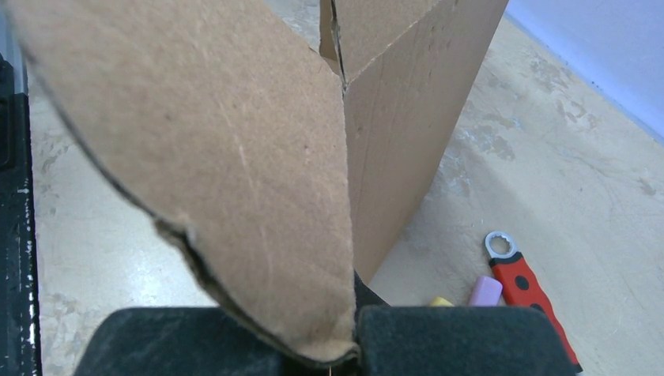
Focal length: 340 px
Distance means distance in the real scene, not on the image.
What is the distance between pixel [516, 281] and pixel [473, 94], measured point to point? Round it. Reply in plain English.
Going straight from pixel [516, 281] to pixel [473, 94] covers 26 cm.

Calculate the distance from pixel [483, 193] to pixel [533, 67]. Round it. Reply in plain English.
The segment joining pixel [483, 193] and pixel [533, 67] has a length of 24 cm.

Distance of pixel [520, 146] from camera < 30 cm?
No

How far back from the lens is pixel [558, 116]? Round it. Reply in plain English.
The depth of pixel [558, 116] is 44 cm.

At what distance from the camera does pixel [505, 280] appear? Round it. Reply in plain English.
Measured from the camera, pixel [505, 280] is 32 cm away.

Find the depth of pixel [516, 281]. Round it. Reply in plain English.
The distance from the camera to pixel [516, 281] is 32 cm.

